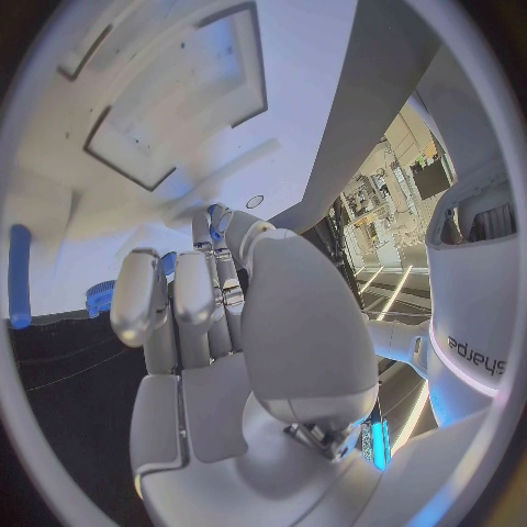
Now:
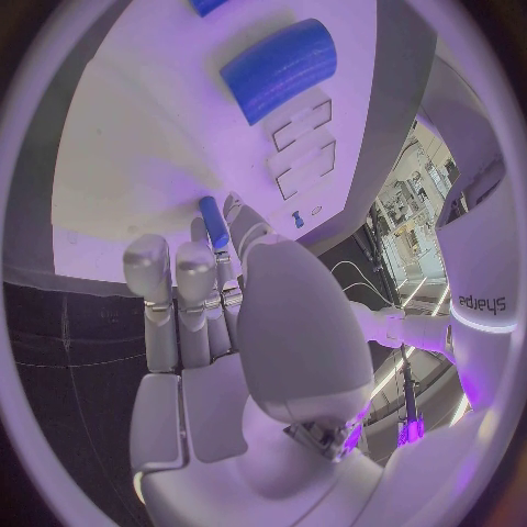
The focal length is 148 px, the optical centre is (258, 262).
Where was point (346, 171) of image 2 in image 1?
[307, 140]
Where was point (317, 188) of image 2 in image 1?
[250, 164]
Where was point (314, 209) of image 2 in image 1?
[251, 199]
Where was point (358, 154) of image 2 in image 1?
[331, 111]
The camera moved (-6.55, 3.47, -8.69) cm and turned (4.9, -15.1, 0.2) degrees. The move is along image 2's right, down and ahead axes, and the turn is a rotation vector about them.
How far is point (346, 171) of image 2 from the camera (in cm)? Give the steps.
Same point in image 1: (307, 140)
Lens distortion: too large to triangulate
Depth ≈ 19.1 cm
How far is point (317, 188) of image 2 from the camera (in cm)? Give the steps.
Same point in image 1: (250, 164)
Lens distortion: too large to triangulate
Depth ≈ 19.8 cm
